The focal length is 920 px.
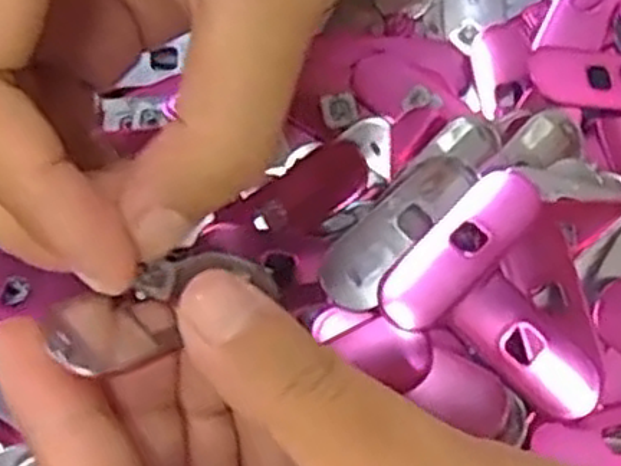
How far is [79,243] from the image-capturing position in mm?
157

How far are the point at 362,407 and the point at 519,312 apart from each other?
0.09 m

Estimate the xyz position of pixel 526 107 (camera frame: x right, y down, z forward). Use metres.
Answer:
(0.060, -0.035, 0.253)

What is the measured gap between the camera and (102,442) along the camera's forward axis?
153mm

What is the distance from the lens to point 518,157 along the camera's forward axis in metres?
0.24

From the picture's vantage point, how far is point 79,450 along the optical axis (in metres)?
0.15

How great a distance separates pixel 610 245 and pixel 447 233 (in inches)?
1.67

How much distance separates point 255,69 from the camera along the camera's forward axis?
0.16 metres

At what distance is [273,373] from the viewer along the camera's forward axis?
15.0 centimetres

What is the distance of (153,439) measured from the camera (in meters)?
0.17

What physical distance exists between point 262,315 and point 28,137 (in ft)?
0.16

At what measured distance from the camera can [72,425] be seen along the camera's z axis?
0.15 m

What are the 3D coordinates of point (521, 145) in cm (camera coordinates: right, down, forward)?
(5.6, -2.3, 24.0)

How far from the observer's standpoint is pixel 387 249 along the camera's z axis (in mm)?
230

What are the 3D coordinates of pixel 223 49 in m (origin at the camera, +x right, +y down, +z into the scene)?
(-0.015, -0.031, 0.160)
